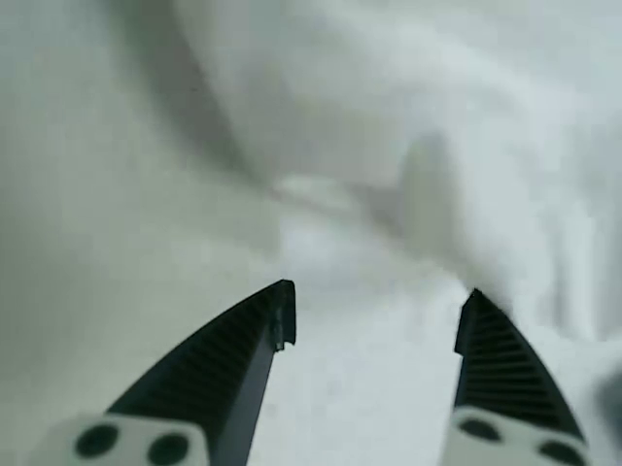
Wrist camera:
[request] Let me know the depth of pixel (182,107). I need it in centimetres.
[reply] 12
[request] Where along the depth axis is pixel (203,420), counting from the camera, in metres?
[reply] 0.08
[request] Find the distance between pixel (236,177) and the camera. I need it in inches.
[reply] 5
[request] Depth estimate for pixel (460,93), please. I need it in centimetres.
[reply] 12
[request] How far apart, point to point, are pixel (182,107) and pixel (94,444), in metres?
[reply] 0.09
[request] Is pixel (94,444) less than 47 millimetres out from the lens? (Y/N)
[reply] N
